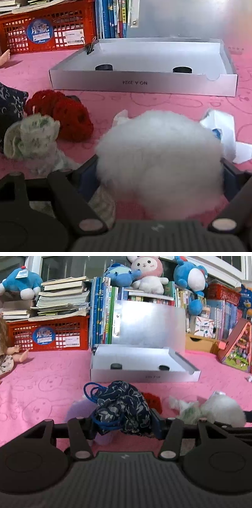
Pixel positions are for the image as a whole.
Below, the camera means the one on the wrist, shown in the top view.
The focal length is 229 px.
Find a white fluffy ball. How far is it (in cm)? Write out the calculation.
Position in the image: (161, 154)
Endpoints: (96, 166), (221, 163)
Size in pixels = √((221 − 96)² + (166 − 163)²) = 125 px
Physical size ≈ 6.7 cm
Depth = focal length × physical size / size in pixels = 229 × 6.7 / 125 = 12.3 cm
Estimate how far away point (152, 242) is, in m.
0.049
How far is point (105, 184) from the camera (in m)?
0.113
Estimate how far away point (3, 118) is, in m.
0.137
